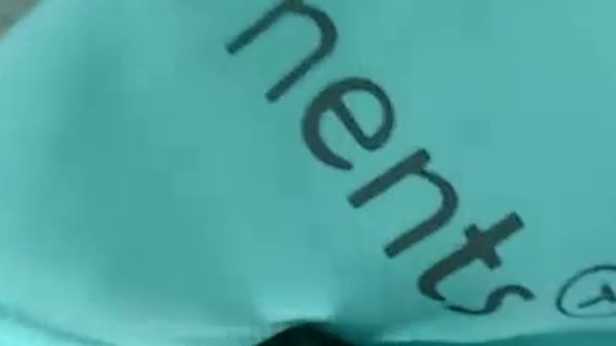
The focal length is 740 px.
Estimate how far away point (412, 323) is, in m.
0.120
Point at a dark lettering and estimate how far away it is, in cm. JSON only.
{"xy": [330, 102], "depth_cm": 10.1}
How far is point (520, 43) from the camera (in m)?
0.099
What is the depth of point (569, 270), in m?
0.115
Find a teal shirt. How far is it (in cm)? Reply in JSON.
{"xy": [512, 108], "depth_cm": 10.3}
